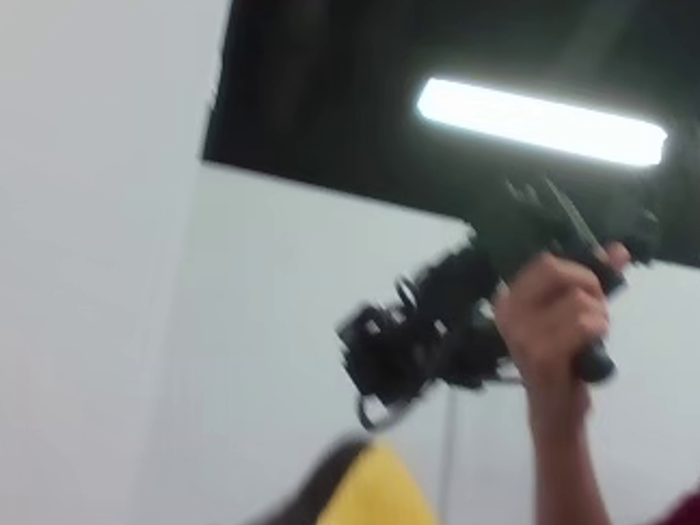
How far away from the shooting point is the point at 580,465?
893 millimetres

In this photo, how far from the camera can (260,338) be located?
1.428m

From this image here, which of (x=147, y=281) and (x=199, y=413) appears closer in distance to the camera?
(x=147, y=281)

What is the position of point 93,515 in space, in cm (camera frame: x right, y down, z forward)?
(-15.0, 14.8, 79.1)

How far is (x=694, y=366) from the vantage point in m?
1.527

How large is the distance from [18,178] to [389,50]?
265.1 cm

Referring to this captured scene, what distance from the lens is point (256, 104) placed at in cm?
341.2

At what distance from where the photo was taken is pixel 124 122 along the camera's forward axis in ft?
2.874

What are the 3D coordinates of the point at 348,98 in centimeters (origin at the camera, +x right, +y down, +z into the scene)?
(-0.3, -43.0, 342.3)

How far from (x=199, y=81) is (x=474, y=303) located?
24.3 cm

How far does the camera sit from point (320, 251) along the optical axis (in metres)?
1.495

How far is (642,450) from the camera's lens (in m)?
1.462

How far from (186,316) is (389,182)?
2027mm

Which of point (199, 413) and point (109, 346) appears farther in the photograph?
point (199, 413)

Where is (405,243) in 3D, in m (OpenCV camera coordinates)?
(0.064, -0.023, 1.531)

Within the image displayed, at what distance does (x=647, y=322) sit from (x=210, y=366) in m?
0.512

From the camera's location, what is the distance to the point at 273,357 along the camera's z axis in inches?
56.09

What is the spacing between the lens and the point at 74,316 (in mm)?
823

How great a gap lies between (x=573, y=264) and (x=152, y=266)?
0.270 metres

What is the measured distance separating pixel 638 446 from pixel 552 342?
679 mm
